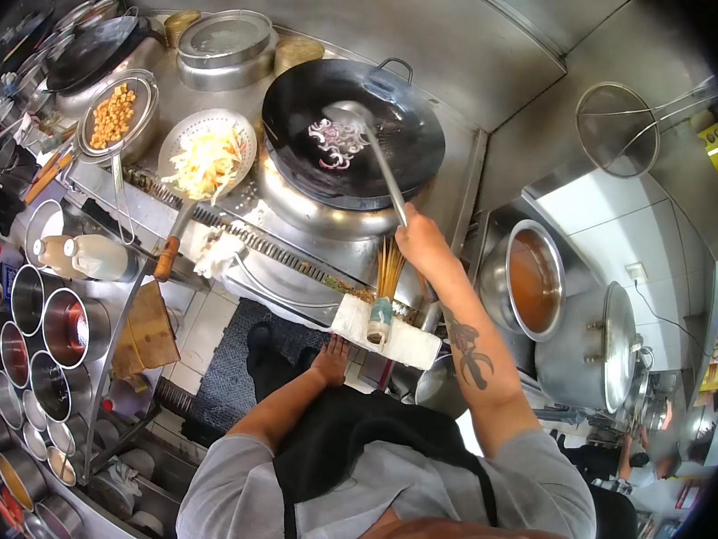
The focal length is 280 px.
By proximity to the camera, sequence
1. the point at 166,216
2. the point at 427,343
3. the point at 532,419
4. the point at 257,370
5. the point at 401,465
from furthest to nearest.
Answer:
the point at 257,370 → the point at 427,343 → the point at 166,216 → the point at 532,419 → the point at 401,465

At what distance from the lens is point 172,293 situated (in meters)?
0.95

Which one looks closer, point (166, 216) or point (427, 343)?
point (166, 216)

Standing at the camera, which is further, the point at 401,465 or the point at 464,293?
the point at 464,293

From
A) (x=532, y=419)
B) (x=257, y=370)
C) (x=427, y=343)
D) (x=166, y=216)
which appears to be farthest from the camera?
(x=257, y=370)

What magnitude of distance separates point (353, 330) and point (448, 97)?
2.988 ft

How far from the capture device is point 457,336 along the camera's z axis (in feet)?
1.23

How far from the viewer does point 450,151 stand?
3.056 feet

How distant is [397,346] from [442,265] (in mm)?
324

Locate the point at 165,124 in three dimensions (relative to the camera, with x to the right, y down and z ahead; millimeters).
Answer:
(-543, -421, 561)

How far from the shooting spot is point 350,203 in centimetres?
62.6

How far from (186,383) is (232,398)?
25.6 cm

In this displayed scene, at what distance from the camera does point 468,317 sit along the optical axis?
368 mm

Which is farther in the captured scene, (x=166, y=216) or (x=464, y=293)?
(x=166, y=216)

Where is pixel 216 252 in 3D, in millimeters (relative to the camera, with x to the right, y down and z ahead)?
(-294, -36, 518)

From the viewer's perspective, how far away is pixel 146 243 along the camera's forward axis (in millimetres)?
1126

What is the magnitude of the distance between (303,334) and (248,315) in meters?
0.31

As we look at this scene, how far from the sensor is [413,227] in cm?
42.4

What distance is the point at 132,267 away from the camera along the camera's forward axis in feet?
1.55

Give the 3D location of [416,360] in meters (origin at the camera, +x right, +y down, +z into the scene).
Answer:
(0.148, 0.227, 0.658)

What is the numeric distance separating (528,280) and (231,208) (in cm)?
93.5

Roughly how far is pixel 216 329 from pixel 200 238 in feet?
2.63

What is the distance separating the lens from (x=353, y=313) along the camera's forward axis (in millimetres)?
615
